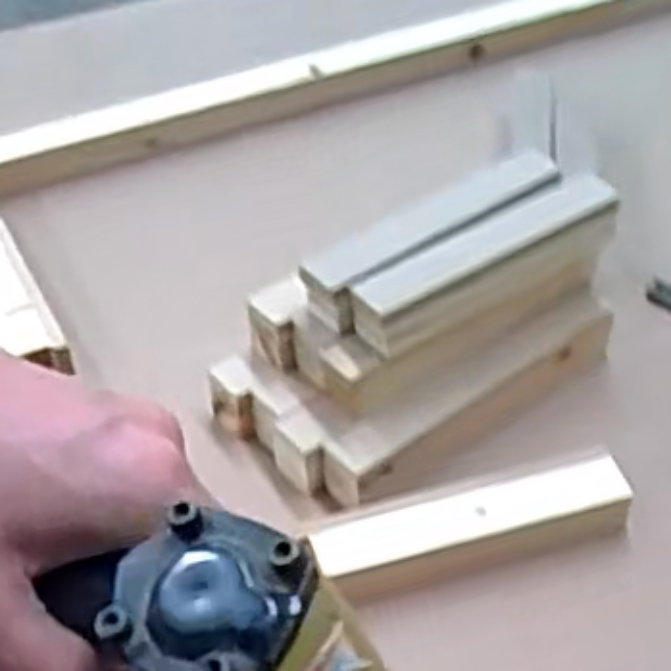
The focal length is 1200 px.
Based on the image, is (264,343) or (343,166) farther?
(343,166)

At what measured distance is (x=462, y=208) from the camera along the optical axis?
2.389 feet

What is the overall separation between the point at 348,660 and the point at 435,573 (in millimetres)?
366

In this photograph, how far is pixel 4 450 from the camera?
0.307 meters

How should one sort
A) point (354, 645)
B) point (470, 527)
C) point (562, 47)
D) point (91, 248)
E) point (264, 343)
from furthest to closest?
point (562, 47), point (91, 248), point (264, 343), point (470, 527), point (354, 645)

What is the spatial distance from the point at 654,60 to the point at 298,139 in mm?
352

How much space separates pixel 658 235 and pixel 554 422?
34.9cm

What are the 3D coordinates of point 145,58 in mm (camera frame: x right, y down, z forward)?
(-176, -257, 1139)

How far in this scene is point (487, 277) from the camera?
0.696 m

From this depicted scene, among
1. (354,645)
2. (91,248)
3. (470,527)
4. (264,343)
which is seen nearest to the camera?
(354,645)

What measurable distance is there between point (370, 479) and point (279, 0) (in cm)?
62.2

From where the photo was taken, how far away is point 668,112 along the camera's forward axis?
1.079 meters

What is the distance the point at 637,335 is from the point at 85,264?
0.437 meters

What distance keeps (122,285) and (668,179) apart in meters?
0.482

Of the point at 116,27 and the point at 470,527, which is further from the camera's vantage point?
the point at 116,27

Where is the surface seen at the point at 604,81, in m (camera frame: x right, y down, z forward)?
(0.241, -0.227, 1.069)

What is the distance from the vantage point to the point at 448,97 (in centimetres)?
101.4

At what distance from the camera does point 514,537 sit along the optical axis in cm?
66.2

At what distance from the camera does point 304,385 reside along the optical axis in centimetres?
72.6

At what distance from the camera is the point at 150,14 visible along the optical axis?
3.733ft

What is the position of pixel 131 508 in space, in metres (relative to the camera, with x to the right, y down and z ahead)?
(-0.054, 0.046, 0.318)

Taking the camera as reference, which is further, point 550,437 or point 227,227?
point 227,227

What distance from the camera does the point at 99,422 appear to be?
1.066 ft
